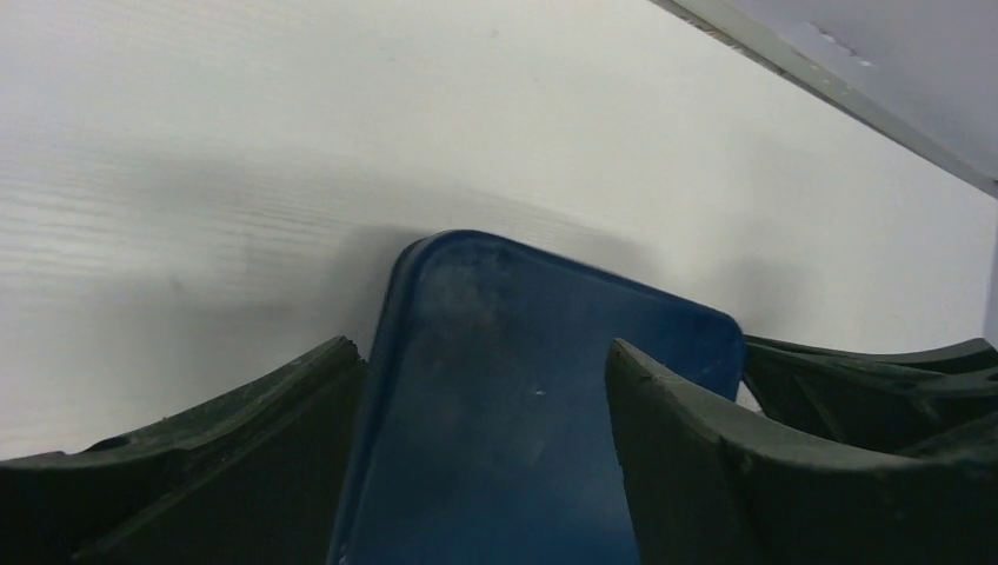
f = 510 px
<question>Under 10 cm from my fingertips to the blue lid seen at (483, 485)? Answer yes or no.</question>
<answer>yes</answer>
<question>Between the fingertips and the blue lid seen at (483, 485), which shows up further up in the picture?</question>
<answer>the fingertips</answer>
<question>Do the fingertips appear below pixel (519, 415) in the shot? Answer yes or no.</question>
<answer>no</answer>
